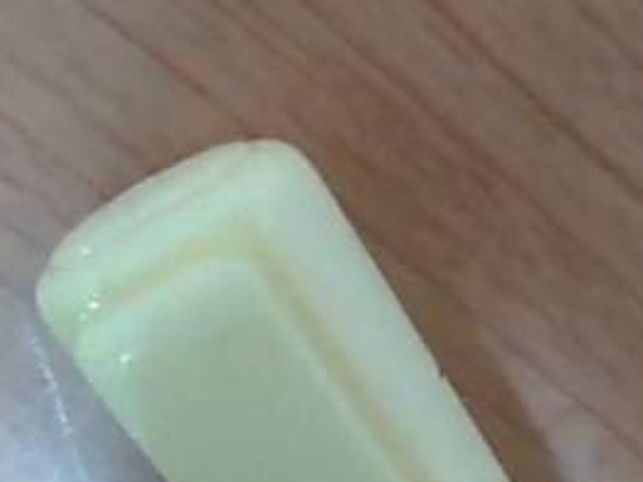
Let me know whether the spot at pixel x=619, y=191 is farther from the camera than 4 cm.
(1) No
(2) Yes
(2)
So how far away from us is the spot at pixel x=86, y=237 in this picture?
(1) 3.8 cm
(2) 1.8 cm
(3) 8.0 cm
(3)
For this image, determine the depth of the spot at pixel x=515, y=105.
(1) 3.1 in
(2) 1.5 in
(1)
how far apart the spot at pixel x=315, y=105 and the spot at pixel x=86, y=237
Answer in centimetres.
2.1 cm.
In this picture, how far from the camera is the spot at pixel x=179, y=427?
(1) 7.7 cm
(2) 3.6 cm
(1)
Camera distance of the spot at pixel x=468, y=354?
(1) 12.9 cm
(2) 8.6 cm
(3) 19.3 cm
(2)
